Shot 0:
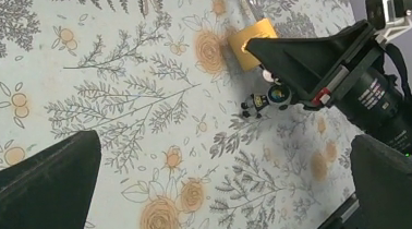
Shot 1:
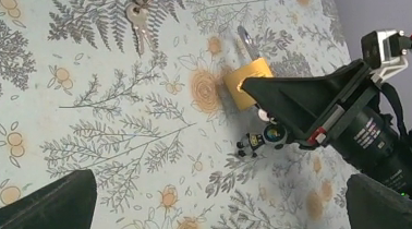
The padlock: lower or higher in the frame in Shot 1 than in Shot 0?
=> lower
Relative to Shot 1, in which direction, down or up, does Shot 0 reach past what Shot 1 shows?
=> down
